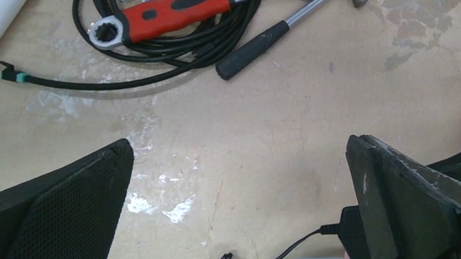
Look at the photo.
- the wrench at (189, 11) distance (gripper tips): 216 millimeters
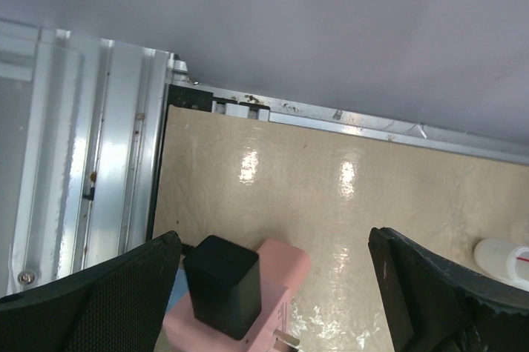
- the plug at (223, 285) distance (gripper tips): 42 millimeters
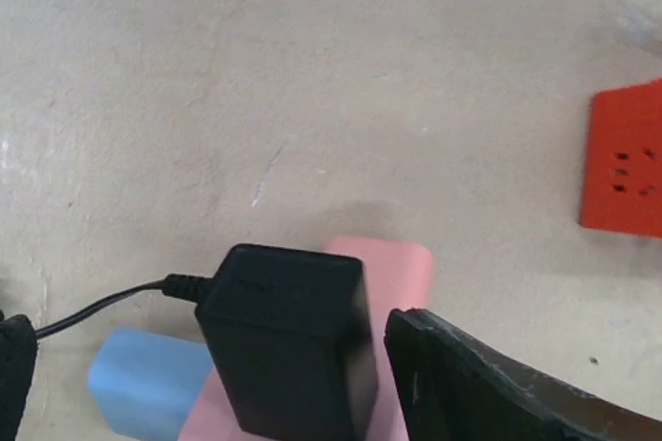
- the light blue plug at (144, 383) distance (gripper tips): 60 millimeters
